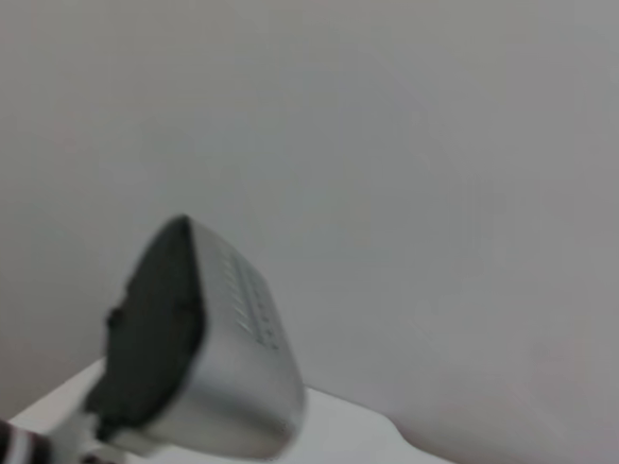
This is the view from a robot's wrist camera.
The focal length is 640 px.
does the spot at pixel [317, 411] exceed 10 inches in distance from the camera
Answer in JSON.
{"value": true}
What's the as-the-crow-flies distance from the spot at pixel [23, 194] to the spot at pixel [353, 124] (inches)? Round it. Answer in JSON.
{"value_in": 19}
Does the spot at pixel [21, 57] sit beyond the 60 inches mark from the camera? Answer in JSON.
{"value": false}
